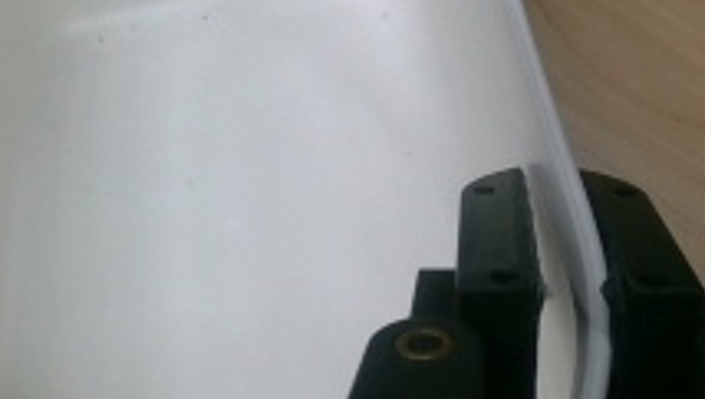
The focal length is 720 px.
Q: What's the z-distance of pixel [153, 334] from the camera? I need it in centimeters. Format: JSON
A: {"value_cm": 24.7}
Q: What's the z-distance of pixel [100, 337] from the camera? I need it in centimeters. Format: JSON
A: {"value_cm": 25.1}
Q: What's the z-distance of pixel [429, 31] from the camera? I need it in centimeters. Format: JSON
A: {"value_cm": 25.1}
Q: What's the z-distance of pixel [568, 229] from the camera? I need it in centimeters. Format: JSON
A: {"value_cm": 8.7}
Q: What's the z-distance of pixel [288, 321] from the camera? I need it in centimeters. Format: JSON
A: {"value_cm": 23.5}
